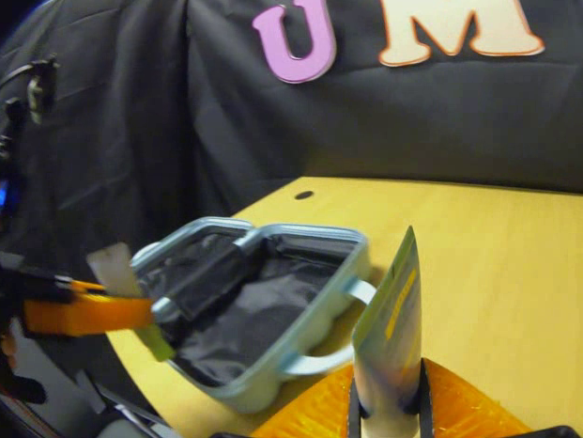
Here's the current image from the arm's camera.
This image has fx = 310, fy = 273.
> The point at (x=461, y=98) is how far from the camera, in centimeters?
53.2
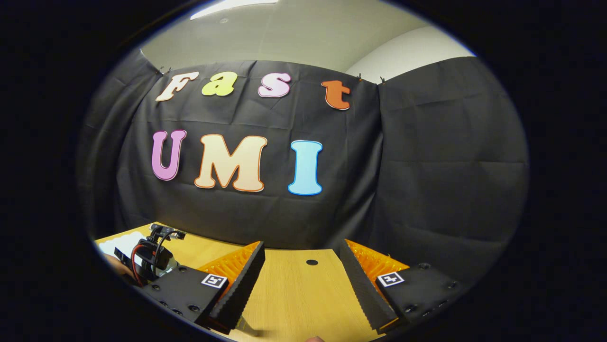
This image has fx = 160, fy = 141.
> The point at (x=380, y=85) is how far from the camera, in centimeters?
91.4
